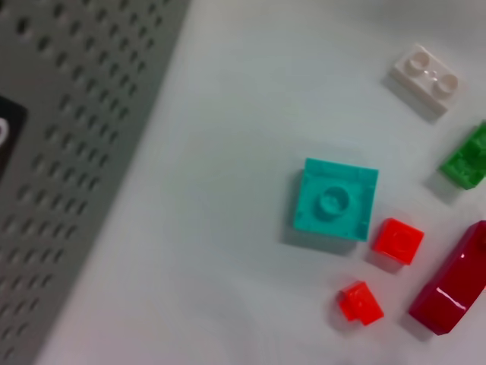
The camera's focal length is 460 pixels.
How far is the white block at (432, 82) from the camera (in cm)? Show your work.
True size: about 3.0 cm
Edges: (402, 57), (455, 101)
Size in pixels = sqrt((455 - 402)^2 + (101 - 57)^2) = 69 px
Distance = focal length * true size / size in pixels = 460 * 3.0 / 69 = 20.0 cm
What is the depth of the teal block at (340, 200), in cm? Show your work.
True size: about 3.2 cm
Edges: (299, 193), (372, 206)
Size in pixels = sqrt((372 - 299)^2 + (206 - 193)^2) = 74 px
Distance = focal length * true size / size in pixels = 460 * 3.2 / 74 = 19.9 cm
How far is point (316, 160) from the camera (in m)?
0.204
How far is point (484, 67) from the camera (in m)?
0.215
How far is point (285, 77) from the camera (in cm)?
22.3
